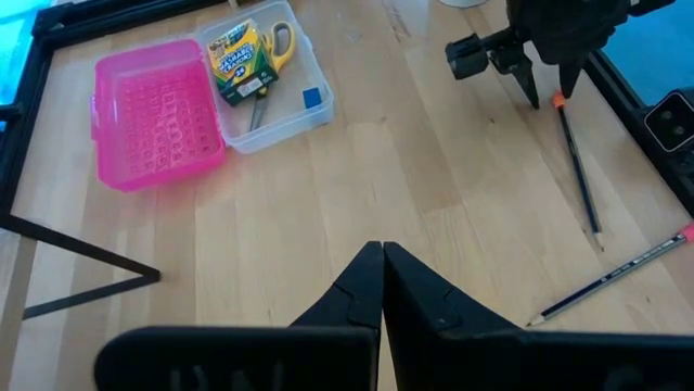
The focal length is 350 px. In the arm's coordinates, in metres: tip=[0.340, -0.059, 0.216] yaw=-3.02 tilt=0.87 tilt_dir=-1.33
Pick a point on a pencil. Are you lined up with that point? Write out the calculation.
Pencil: at (581, 292)
Spot straight below the gripper: (400, 348)
Gap right in the picture ≈ 0.158 m
Gap up in the picture ≈ 0.041 m
Picture right, in the arm's axes = (cos(yaw), sin(yaw)) = (cos(-3.02), sin(-3.02)) = (-0.993, -0.121)
Picture up, in the arm's axes = (-sin(yaw), cos(yaw)) = (0.121, -0.993)
Move = gap right * picture right + gap up * picture up = 0.158 * (-0.993, -0.121) + 0.041 * (0.121, -0.993) = (-0.152, -0.060) m
New position = tip + move = (0.340, -0.059) + (-0.152, -0.060) = (0.188, -0.119) m
Length of the move = sqrt((-0.152)^2 + (-0.060)^2) = 0.163 m
Lined up (within 0.02 m)? 0.163 >= 0.02, so no
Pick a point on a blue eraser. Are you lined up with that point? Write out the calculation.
Blue eraser: at (311, 93)
Spot straight below the gripper: (400, 348)
Gap right in the picture ≈ -0.088 m
Gap up in the picture ≈ 0.289 m
Picture right, in the arm's axes = (cos(yaw), sin(yaw)) = (cos(-3.02), sin(-3.02)) = (-0.993, -0.121)
Picture up, in the arm's axes = (-sin(yaw), cos(yaw)) = (0.121, -0.993)
Move = gap right * picture right + gap up * picture up = -0.088 * (-0.993, -0.121) + 0.289 * (0.121, -0.993) = (0.122, -0.276) m
New position = tip + move = (0.340, -0.059) + (0.122, -0.276) = (0.462, -0.335) m
Length of the move = sqrt(0.122^2 + (-0.276)^2) = 0.302 m
Lined up (within 0.02 m)? 0.302 >= 0.02, so no
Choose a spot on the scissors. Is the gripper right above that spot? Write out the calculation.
Scissors: at (280, 58)
Spot straight below the gripper: (400, 348)
Gap right in the picture ≈ -0.131 m
Gap up in the picture ≈ 0.352 m
Picture right, in the arm's axes = (cos(yaw), sin(yaw)) = (cos(-3.02), sin(-3.02)) = (-0.993, -0.121)
Picture up, in the arm's axes = (-sin(yaw), cos(yaw)) = (0.121, -0.993)
Move = gap right * picture right + gap up * picture up = -0.131 * (-0.993, -0.121) + 0.352 * (0.121, -0.993) = (0.173, -0.334) m
New position = tip + move = (0.340, -0.059) + (0.173, -0.334) = (0.513, -0.393) m
Length of the move = sqrt(0.173^2 + (-0.334)^2) = 0.376 m
Lined up (within 0.02 m)? 0.376 >= 0.02, so no
